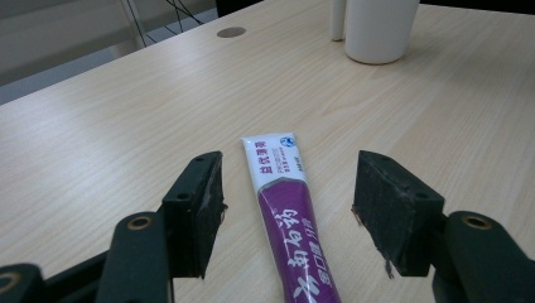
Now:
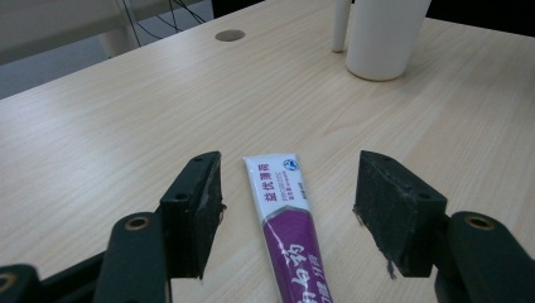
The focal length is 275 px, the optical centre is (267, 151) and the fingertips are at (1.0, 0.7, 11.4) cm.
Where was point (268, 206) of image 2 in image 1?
[263, 178]
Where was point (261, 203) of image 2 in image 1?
[257, 176]
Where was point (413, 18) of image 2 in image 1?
[407, 5]
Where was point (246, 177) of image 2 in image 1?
[244, 156]
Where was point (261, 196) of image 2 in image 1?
[257, 169]
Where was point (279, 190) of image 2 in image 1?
[275, 163]
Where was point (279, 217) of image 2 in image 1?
[274, 188]
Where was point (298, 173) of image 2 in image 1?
[295, 149]
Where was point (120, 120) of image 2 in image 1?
[123, 112]
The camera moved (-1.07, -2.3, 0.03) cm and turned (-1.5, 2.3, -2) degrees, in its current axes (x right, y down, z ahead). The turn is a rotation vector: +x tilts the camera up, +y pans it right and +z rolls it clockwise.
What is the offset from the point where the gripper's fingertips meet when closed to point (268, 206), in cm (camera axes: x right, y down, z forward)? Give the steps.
In image 1: (263, 178)
Lens distortion: small
Without the rotation = (263, 178) rotated by (1.5, -2.3, 2) degrees = (251, 170)
Shift in y = 170 - 206 = -36 px
Pixels from centre = 170 - 151 = 19 px
Depth = (focal length · move down - pixels from centre · move ahead) / shift = (275 · (-2.3) - 19 · 0.03) / (-36) = (-632.5 - 0.57) / (-36) = -633.07 / (-36) = 17.6 cm
Right of the camera = (x - centre x) · depth / focal length = (268 - 267) · 17.6 / 275 = 0.1 cm
Down from the camera = (y - centre y) · depth / focal length = (206 - 151) · 17.6 / 275 = 3.5 cm
Offset = (right, down, depth) - fingertips = (0.1, 3.5, 17.6) - (1.0, 0.7, 11.4) = (-0.9, 2.8, 6.2) cm
Between the fingers? no
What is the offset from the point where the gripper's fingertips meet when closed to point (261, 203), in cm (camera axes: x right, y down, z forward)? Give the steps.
In image 1: (257, 176)
Lens distortion: small
Without the rotation = (257, 176) rotated by (1.5, -2.3, 2) degrees = (245, 168)
Shift in y = 168 - 203 = -35 px
Pixels from centre = 168 - 151 = 17 px
Depth = (focal length · move down - pixels from centre · move ahead) / shift = (275 · (-2.3) - 17 · 0.03) / (-35) = (-632.5 - 0.51) / (-35) = -633.01 / (-35) = 18.1 cm
Right of the camera = (x - centre x) · depth / focal length = (261 - 267) · 18.1 / 275 = -0.4 cm
Down from the camera = (y - centre y) · depth / focal length = (203 - 151) · 18.1 / 275 = 3.4 cm
Offset = (right, down, depth) - fingertips = (-0.4, 3.4, 18.1) - (1.0, 0.7, 11.4) = (-1.4, 2.7, 6.7) cm
Between the fingers? no
